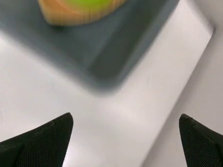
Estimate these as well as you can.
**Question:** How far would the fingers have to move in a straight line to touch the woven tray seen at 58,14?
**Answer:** 32.0 cm

